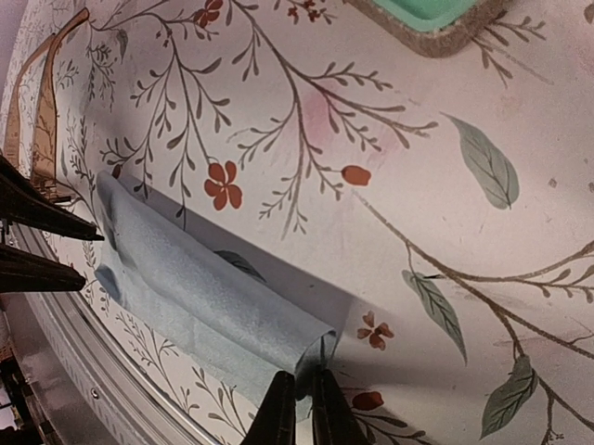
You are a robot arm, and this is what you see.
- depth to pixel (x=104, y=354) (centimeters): 17.9
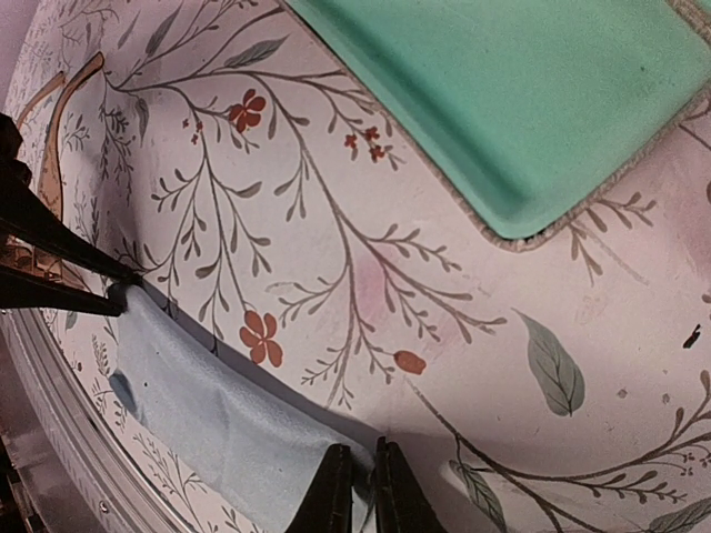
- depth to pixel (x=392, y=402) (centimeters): 9.4
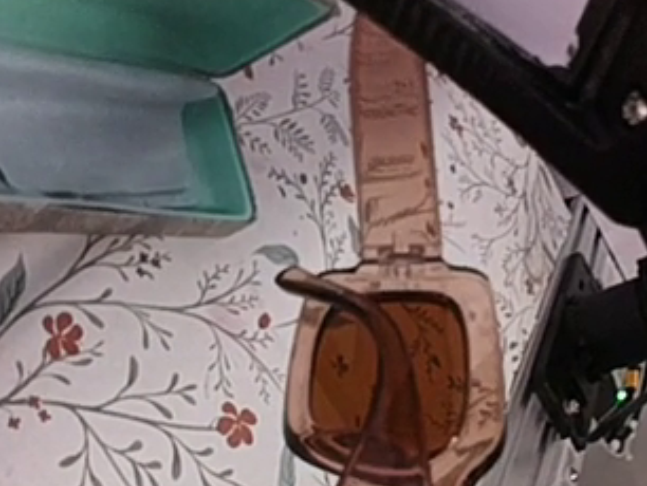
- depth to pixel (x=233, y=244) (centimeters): 29.0
